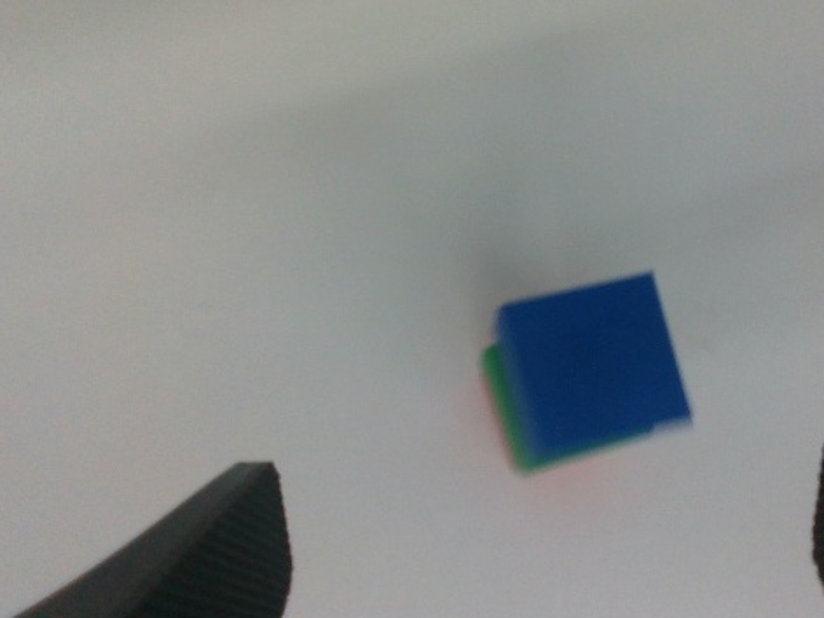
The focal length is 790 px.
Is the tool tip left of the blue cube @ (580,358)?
yes
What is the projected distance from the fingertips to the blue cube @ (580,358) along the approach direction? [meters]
It's 0.132 meters.
